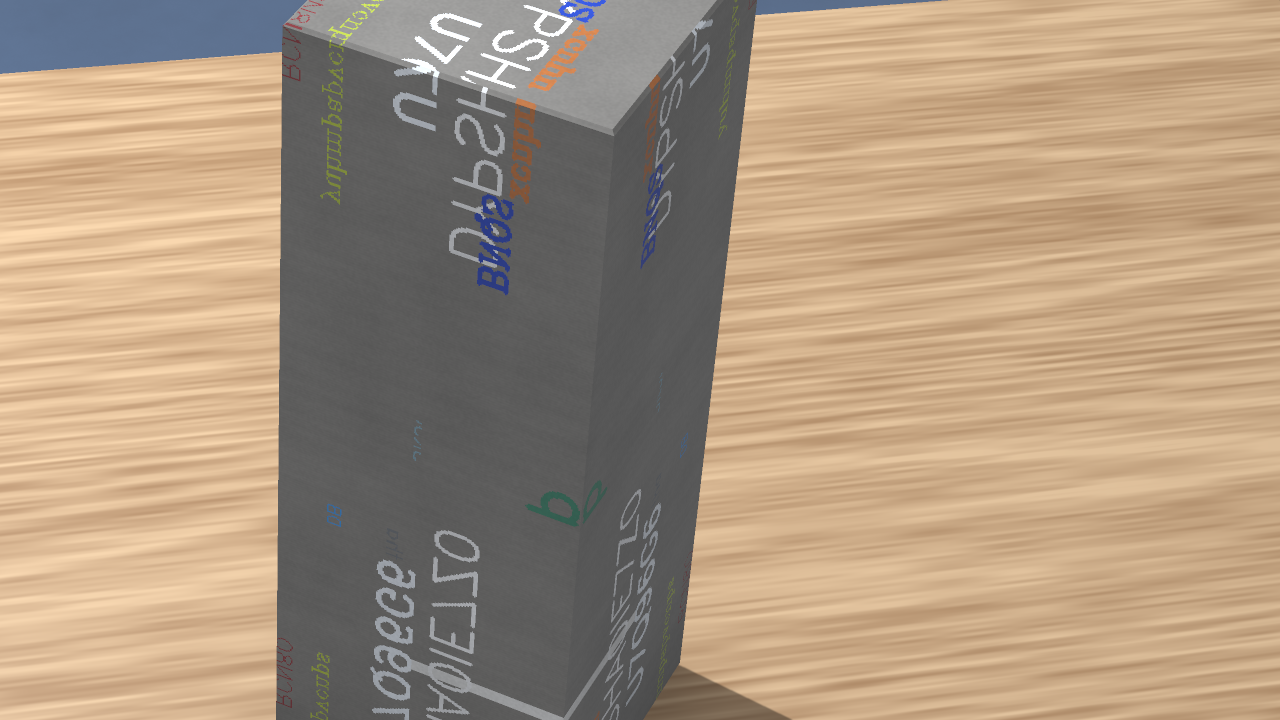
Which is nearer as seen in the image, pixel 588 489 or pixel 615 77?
pixel 615 77

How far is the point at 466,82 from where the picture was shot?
0.654 meters

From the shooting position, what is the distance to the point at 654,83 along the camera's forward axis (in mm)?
659

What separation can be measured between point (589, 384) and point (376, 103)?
0.233ft

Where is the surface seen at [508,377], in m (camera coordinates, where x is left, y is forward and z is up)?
(0.027, 0.694, -0.004)

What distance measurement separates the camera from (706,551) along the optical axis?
2.823 ft

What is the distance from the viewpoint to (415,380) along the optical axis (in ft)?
2.315

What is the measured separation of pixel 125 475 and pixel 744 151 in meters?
0.220

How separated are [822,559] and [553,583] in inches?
5.99

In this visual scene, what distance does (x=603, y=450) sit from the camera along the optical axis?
0.708 meters

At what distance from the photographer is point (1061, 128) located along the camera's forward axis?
1.009 m

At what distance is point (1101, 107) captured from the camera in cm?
101.9

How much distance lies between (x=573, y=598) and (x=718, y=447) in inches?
6.80

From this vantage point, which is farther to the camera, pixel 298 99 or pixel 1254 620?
pixel 1254 620

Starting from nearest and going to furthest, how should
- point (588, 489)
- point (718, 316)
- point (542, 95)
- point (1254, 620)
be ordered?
point (542, 95) → point (588, 489) → point (718, 316) → point (1254, 620)

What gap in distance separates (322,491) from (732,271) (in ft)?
0.771

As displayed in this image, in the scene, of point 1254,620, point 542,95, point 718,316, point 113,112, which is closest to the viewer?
point 542,95

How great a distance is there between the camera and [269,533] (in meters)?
0.854

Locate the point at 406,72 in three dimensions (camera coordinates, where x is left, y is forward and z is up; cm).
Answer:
(4.5, 65.8, 5.5)

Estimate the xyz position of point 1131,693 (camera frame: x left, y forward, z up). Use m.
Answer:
(-0.119, 0.834, -0.081)

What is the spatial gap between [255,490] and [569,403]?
0.638ft

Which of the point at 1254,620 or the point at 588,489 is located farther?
the point at 1254,620

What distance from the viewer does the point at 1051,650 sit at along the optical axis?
843 millimetres
